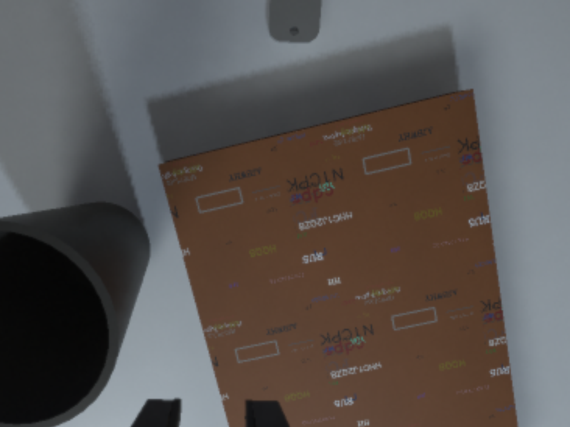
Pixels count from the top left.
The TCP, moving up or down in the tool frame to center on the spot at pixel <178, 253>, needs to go 0.008 m up.
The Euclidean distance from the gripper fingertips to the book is 0.119 m.
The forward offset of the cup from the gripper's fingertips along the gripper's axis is 0.078 m.
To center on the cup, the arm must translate left.
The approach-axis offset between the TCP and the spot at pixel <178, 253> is 0.121 m.
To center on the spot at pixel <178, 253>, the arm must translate left.
